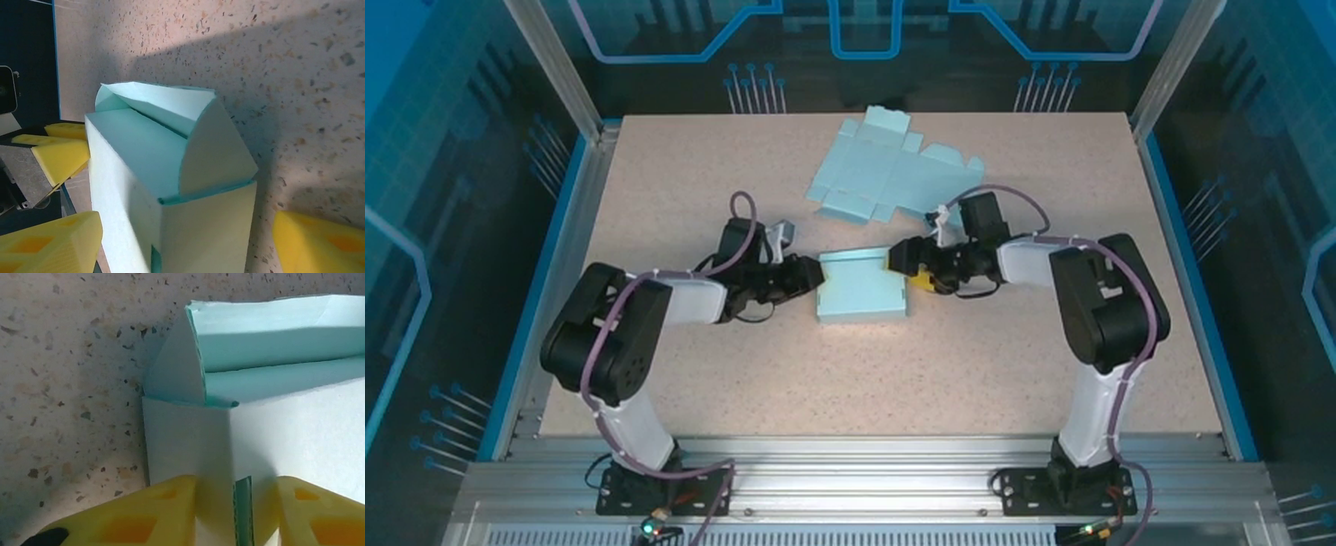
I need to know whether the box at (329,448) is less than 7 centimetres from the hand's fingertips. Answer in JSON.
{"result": true}
